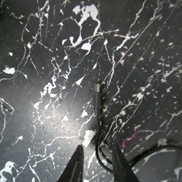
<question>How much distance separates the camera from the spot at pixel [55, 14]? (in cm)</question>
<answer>~10.5 centimetres</answer>
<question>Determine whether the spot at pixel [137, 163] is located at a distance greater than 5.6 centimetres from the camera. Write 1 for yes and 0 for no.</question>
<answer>1</answer>
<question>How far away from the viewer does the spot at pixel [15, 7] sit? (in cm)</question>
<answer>~11.2 centimetres</answer>
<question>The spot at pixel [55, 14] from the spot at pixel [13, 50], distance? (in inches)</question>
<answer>~2.3 inches</answer>
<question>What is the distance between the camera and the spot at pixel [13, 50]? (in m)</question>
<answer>~0.118 metres</answer>
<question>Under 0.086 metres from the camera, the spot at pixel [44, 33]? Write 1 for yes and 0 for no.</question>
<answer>0</answer>
